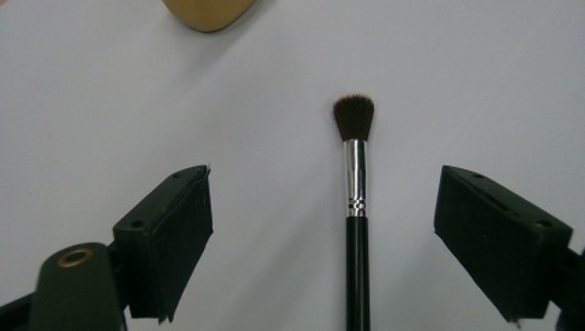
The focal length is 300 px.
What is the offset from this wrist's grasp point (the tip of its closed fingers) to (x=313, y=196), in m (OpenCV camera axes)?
(0.003, 0.011, 0.064)

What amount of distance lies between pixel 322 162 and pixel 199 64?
0.399 ft

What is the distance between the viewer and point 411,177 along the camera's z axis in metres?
0.175

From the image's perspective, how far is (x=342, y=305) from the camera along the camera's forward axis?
155mm

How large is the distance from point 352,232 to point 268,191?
5.6 centimetres

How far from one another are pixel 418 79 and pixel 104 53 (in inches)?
9.53

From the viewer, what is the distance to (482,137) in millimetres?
179

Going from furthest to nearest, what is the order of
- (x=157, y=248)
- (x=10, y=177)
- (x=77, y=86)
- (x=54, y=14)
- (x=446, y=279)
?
(x=54, y=14) > (x=77, y=86) > (x=10, y=177) > (x=446, y=279) > (x=157, y=248)

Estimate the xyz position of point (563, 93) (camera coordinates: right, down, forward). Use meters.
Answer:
(0.166, -0.044, 0.183)

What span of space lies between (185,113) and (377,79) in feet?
0.440

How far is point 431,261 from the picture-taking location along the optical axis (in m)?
0.157

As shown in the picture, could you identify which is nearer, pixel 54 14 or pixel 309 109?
pixel 309 109

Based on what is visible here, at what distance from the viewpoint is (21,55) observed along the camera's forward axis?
25.0 cm

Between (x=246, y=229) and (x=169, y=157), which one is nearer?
(x=246, y=229)

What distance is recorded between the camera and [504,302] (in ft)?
0.239

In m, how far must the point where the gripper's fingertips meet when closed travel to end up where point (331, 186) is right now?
0.066

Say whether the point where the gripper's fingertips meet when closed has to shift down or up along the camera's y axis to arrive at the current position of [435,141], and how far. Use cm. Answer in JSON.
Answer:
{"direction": "up", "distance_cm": 2.2}

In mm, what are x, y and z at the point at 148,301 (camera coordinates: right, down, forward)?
(-33, 31, 67)

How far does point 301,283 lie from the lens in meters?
0.161

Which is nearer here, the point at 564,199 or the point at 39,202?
the point at 564,199

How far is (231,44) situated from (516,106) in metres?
0.198

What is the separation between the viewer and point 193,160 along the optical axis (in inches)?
7.69

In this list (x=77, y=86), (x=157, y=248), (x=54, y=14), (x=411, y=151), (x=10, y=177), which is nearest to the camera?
(x=157, y=248)

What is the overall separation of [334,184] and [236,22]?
15.2cm

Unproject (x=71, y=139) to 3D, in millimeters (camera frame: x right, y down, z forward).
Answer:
(-159, -18, 213)

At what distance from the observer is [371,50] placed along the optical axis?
0.211 m

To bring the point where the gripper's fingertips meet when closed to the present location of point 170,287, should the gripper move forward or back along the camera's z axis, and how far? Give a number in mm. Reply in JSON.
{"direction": "back", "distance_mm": 42}
